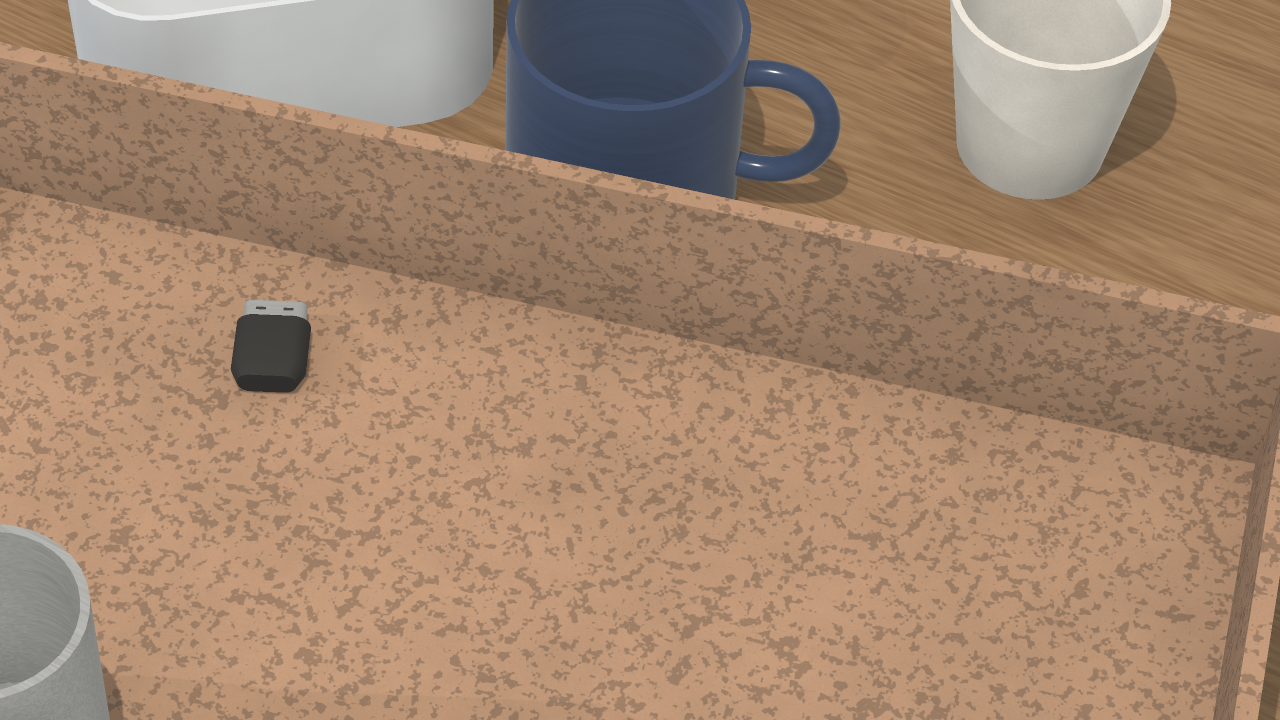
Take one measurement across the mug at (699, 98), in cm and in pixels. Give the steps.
True size ≈ 12.0 cm
Edge pixels: (506, 97), (834, 100)
Apparent size = √((834 - 506)² + (100 - 97)²) = 328 px
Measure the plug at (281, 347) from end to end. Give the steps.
True size ≈ 2.7 cm
Edge pixels: (234, 342), (308, 350)
Apparent size = √((308 - 234)² + (350 - 342)²) = 74 px
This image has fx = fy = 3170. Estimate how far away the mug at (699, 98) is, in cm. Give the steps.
Depth = focal length × true size / apparent size = 3170 × 12.0 / 328 = 116.0 cm
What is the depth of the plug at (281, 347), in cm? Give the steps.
Depth = focal length × true size / apparent size = 3170 × 2.7 / 74 = 115.7 cm
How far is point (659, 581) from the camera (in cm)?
110.0
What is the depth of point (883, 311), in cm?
113.1
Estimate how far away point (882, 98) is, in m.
1.257
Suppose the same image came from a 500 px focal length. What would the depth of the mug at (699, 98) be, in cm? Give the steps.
Depth = focal length × true size / apparent size = 500 × 12.0 / 328 = 18.3 cm
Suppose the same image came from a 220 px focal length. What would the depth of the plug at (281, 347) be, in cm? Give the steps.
Depth = focal length × true size / apparent size = 220 × 2.7 / 74 = 8.0 cm
